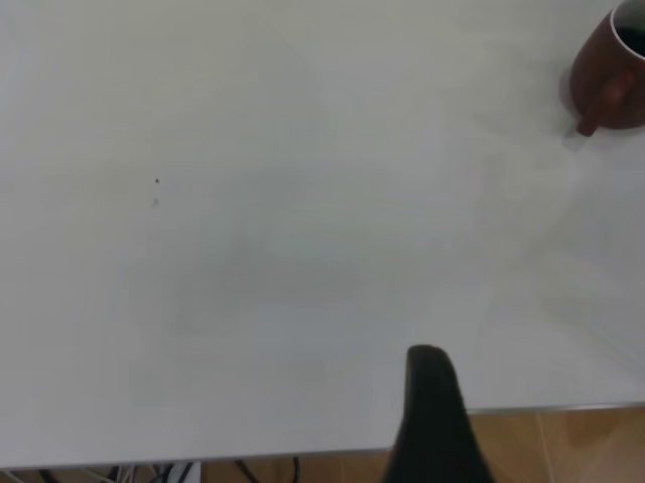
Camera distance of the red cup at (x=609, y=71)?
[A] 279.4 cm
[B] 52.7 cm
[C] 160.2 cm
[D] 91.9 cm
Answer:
B
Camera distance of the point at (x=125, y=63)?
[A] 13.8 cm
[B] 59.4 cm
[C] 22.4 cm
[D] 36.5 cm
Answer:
B
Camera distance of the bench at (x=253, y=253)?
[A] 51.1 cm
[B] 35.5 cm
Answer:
A
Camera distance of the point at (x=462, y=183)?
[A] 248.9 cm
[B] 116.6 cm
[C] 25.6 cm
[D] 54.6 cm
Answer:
D
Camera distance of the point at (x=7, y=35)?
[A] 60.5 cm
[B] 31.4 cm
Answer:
A
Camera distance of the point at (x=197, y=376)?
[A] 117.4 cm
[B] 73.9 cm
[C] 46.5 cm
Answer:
C
